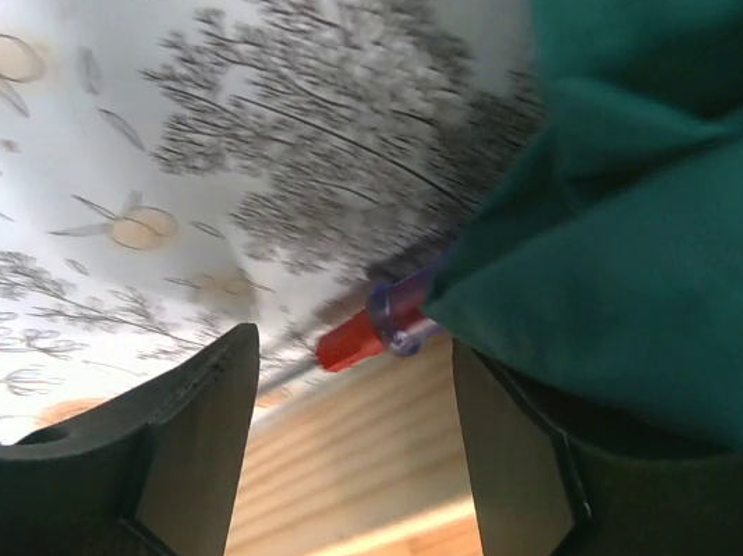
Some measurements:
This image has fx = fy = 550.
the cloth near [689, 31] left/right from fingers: Right 0.053 meters
